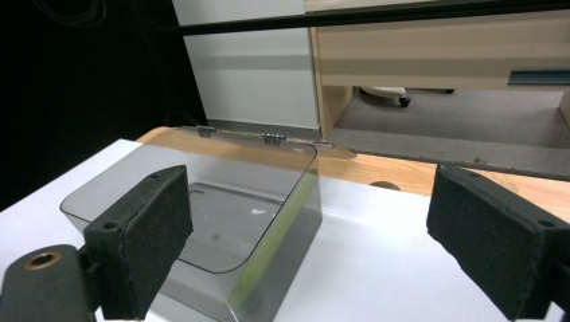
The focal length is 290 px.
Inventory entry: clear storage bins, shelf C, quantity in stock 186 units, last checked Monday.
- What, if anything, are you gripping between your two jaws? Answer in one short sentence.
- I'm not gripping anything, as my jaws are open and apart.
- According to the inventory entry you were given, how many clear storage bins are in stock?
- 186 units
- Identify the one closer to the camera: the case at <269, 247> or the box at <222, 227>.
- the case
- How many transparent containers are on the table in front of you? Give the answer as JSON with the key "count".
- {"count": 1}
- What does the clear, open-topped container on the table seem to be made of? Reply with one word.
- Plastic
